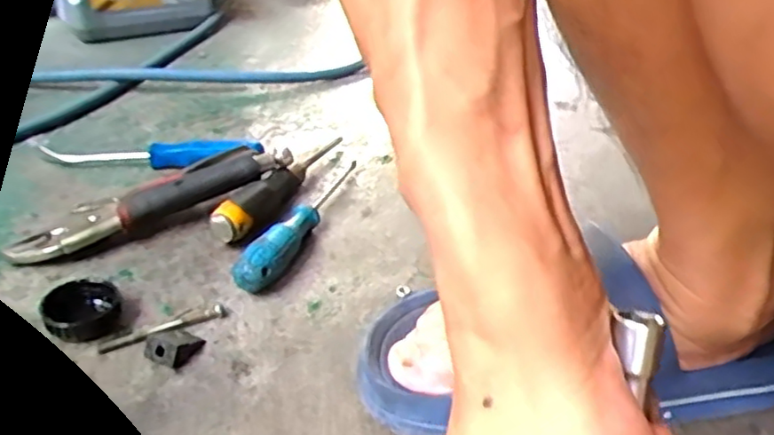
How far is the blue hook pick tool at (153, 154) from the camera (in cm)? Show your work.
Edges: (47, 159), (263, 151)
True size across the line of sight ~ 19.3 cm
Size in pixels = sqrt((263 - 47)**2 + (159 - 151)**2) = 216 px
Focal length ~ 650 px
Distance from the camera = focal length * true size / size in pixels = 650 * 19.3 / 216 = 58.1 cm
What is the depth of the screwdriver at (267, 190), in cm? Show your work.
Edges: (210, 227), (342, 139)
True size across the line of sight ~ 13.5 cm
Size in pixels = sqrt((342 - 210)**2 + (227 - 139)**2) = 159 px
Distance from the camera = focal length * true size / size in pixels = 650 * 13.5 / 159 = 55.2 cm
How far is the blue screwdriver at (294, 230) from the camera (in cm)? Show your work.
Edges: (356, 162), (235, 283)
True size across the line of sight ~ 13.5 cm
Size in pixels = sqrt((356 - 235)**2 + (283 - 162)**2) = 171 px
Distance from the camera = focal length * true size / size in pixels = 650 * 13.5 / 171 = 51.3 cm
